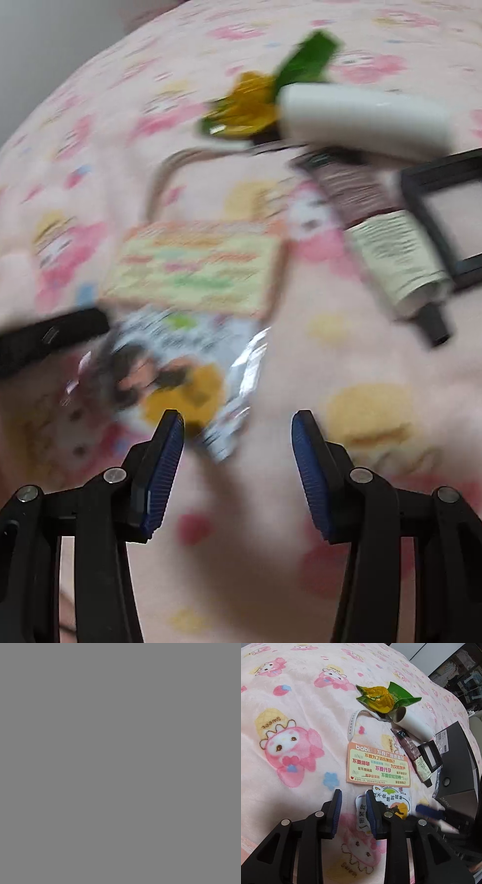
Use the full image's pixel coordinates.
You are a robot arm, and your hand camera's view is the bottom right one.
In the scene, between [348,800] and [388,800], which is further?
[388,800]

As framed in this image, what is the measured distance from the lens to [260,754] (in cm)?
8.4

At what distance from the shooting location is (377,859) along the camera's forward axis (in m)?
0.110

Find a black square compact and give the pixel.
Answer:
(430, 756)

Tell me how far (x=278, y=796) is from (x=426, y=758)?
0.265 m

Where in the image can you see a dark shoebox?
(453, 762)

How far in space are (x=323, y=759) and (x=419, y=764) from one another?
18.6 cm

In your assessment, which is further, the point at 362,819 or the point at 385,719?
the point at 385,719

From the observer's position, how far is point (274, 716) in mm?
101

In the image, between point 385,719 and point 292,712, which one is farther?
point 385,719

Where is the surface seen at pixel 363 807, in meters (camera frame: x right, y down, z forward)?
(0.003, 0.053, 0.129)

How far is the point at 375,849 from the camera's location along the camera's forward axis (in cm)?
11.8

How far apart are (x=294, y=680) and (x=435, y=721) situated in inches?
17.53

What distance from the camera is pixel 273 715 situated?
0.101m

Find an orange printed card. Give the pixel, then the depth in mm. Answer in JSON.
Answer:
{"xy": [379, 765], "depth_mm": 157}

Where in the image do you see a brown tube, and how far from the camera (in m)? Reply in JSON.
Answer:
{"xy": [415, 754], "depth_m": 0.213}

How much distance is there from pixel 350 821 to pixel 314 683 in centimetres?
22.2

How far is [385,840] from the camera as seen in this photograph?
0.130 metres

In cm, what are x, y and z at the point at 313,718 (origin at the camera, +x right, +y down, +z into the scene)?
(-6.5, -6.1, 13.6)

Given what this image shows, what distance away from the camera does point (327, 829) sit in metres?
0.065

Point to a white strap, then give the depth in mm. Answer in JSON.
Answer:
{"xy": [353, 724], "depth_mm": 162}

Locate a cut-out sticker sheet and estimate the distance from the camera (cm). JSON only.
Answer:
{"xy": [391, 800], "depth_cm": 15.0}

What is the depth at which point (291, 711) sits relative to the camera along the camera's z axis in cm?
11.9
